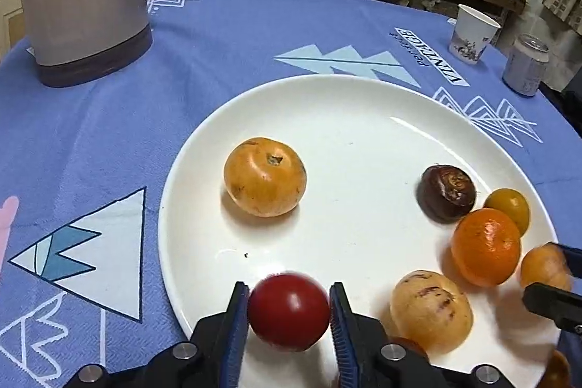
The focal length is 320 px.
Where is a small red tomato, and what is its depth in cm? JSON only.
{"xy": [287, 306], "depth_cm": 10.5}
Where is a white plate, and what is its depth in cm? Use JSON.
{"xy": [364, 137], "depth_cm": 23.8}
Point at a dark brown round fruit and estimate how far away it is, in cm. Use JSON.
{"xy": [445, 189], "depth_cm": 18.8}
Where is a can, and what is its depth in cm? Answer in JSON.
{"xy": [528, 58], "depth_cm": 33.0}
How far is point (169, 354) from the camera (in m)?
0.075
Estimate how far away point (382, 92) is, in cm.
24.1
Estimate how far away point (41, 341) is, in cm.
12.8
